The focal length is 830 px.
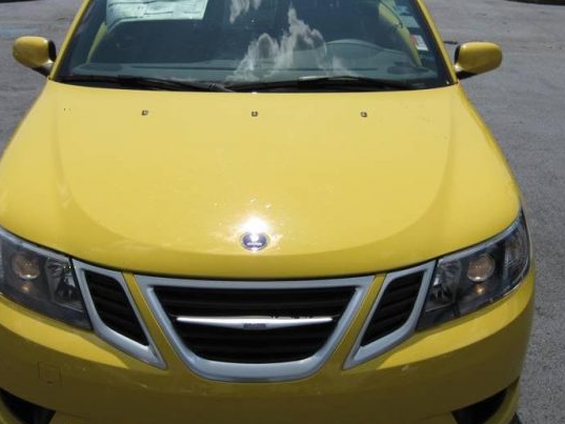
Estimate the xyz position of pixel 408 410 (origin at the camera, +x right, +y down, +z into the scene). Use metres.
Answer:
(0.36, 0.57, 2.41)

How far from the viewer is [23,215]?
2.63m

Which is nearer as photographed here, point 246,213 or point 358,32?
point 246,213

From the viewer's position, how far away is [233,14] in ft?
12.8

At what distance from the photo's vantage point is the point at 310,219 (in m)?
2.54

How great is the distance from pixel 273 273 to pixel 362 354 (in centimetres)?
34

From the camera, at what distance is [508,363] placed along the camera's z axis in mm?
2582

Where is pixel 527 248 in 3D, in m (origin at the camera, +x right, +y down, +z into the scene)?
(0.82, 0.12, 2.81)

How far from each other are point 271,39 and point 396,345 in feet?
6.15

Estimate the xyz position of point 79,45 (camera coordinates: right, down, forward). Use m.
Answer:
(-0.95, -0.77, 3.87)

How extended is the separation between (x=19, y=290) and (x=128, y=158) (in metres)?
0.63

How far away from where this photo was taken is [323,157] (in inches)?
115

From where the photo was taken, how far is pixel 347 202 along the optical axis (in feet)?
8.67

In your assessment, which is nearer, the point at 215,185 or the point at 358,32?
the point at 215,185

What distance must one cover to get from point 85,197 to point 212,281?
0.59 m

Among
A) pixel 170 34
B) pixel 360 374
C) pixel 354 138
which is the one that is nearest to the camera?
pixel 360 374

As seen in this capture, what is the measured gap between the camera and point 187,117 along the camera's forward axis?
3.23 metres

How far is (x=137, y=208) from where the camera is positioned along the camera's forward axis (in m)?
2.58

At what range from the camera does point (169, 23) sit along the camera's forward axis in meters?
3.90

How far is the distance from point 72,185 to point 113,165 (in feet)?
0.57

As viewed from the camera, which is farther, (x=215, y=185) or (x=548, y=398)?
(x=548, y=398)

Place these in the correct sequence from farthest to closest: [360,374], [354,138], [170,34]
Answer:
1. [170,34]
2. [354,138]
3. [360,374]

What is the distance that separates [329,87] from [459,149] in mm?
737
